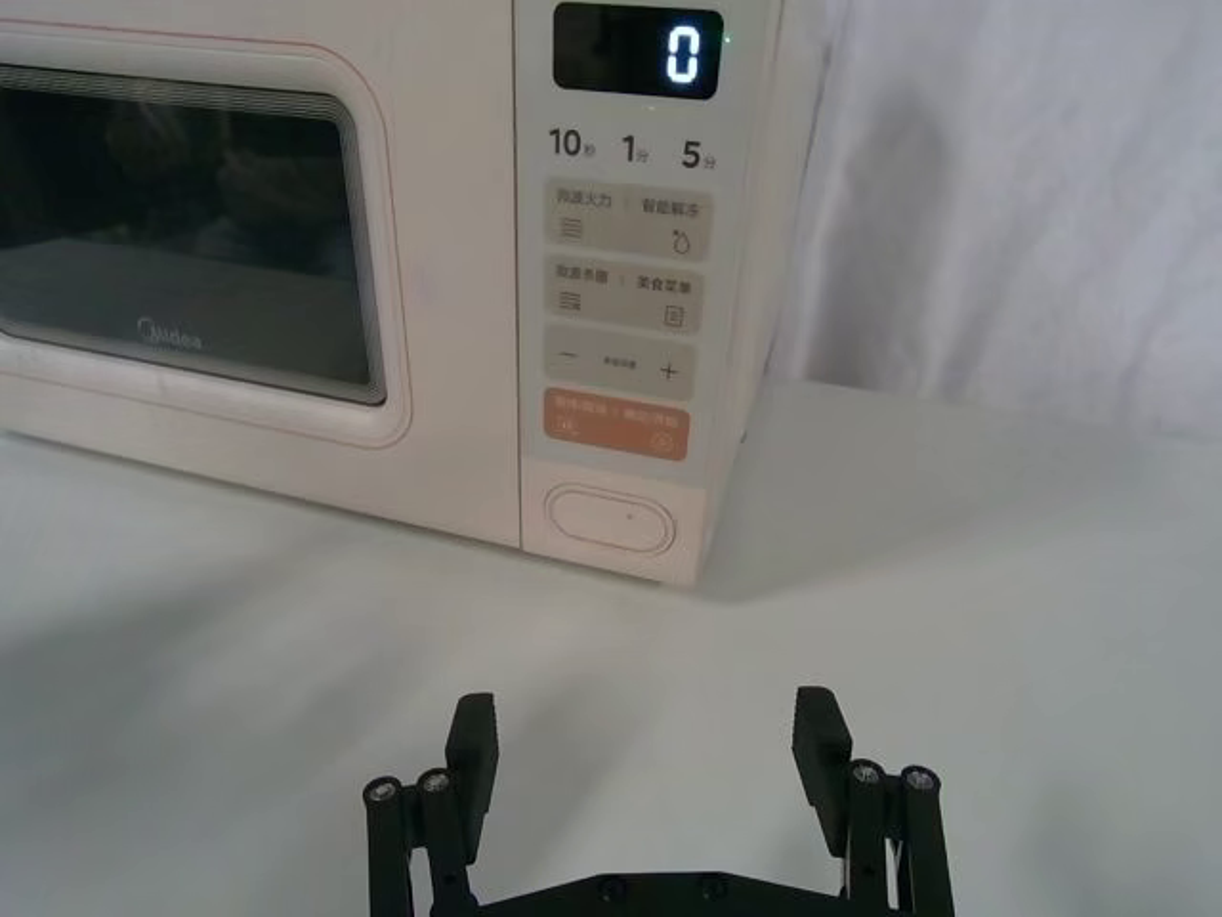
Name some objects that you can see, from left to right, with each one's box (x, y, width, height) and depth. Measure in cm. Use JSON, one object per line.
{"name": "pink microwave oven", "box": [0, 0, 829, 583], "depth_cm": 27.7}
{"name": "white curtain", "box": [771, 0, 451, 437], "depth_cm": 52.5}

